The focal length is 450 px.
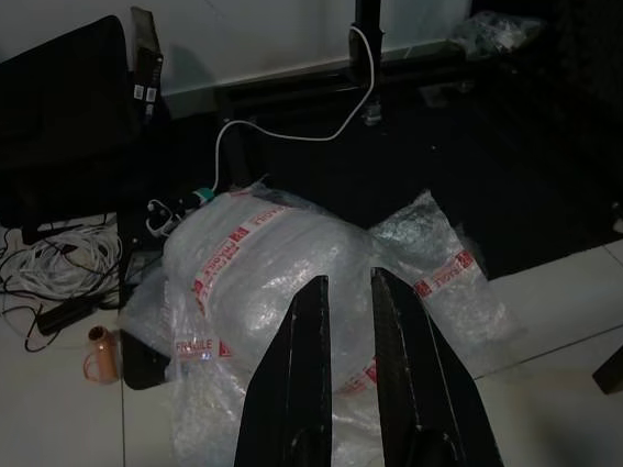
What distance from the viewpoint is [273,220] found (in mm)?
678

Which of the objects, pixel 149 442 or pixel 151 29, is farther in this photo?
pixel 151 29

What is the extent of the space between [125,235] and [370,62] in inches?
27.21

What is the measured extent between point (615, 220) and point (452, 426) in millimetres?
1076

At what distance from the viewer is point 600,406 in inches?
29.31

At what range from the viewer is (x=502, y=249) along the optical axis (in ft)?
3.03

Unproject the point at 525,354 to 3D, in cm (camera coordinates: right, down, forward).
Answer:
(37.8, 21.4, 80.0)

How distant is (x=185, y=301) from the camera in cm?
71.6

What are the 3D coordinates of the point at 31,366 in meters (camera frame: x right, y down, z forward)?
(-0.505, 0.240, 0.823)

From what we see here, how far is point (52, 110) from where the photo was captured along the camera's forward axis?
91.6cm

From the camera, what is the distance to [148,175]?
98.8cm

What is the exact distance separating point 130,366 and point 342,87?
799mm

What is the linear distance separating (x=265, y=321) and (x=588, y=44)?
111.7 centimetres

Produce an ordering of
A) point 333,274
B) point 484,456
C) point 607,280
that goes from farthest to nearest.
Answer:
point 607,280, point 333,274, point 484,456

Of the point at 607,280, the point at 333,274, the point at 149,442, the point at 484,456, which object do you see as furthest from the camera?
the point at 607,280

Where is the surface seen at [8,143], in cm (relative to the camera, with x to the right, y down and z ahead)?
(-59.8, -17.8, 89.9)

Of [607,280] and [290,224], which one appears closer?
[290,224]

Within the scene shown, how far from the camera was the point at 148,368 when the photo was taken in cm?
79.8

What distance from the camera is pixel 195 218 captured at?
0.76m

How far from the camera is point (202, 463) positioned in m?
0.69

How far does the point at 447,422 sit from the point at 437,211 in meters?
0.84

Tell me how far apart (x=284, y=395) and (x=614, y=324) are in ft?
3.12

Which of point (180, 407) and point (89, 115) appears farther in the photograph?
point (89, 115)
